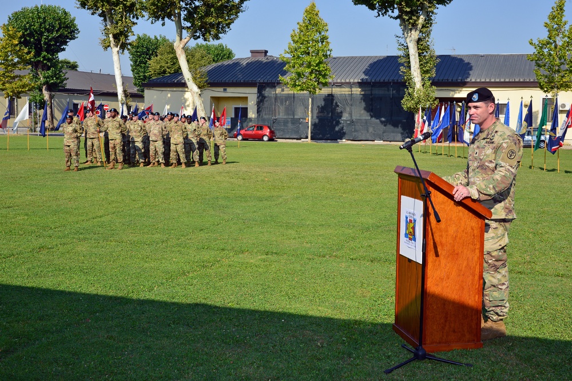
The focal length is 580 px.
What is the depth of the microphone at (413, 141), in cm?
423.0
